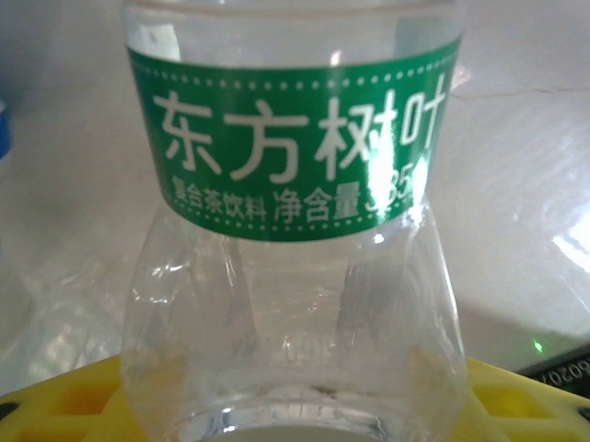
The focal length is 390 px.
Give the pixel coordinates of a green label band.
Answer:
[294,168]

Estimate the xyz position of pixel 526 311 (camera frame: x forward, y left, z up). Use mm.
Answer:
(144, -87, -34)

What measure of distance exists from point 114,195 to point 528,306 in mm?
148

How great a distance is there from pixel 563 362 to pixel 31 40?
220 millimetres

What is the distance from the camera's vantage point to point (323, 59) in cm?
9.2

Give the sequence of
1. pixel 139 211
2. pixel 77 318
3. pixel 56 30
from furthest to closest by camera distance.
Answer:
pixel 77 318
pixel 139 211
pixel 56 30

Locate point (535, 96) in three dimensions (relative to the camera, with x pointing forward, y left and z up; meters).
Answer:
(0.097, -0.061, 0.031)

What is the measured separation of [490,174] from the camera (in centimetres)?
11.0

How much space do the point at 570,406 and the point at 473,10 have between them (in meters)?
0.081

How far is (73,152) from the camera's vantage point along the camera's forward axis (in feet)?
0.334

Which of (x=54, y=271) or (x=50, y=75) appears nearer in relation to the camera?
(x=50, y=75)

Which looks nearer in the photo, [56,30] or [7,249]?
[56,30]

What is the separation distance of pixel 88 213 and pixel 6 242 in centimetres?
3.1

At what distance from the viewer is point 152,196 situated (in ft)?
0.363

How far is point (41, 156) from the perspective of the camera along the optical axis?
102mm

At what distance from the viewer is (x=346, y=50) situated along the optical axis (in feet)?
0.301

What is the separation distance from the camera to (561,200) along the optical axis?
0.378 feet

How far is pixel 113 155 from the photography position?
0.337 ft
